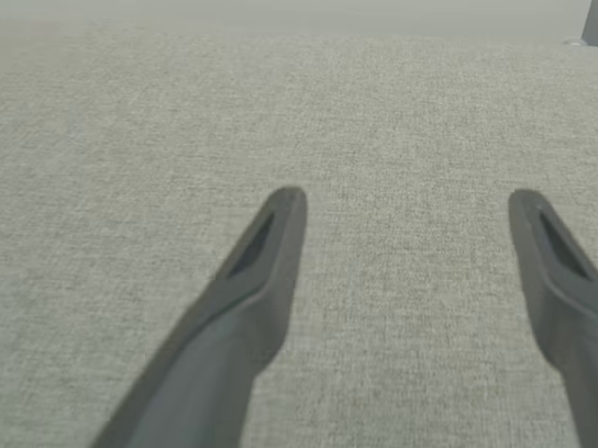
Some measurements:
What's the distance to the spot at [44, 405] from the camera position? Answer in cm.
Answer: I'd say 17.8 centimetres.
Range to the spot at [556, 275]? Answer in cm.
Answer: About 7.7 centimetres.
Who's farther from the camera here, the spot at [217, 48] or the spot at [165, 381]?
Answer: That's the spot at [217, 48].
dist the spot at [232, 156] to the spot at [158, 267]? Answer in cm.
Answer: It comes to 6.7 centimetres.
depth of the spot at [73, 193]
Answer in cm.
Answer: The camera is 24.5 centimetres from the spot at [73, 193].
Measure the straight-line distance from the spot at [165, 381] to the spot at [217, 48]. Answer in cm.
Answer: About 31.3 centimetres.
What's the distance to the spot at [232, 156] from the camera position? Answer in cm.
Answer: Its depth is about 25.4 centimetres.
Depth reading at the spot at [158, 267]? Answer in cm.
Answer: About 20.9 centimetres from the camera.
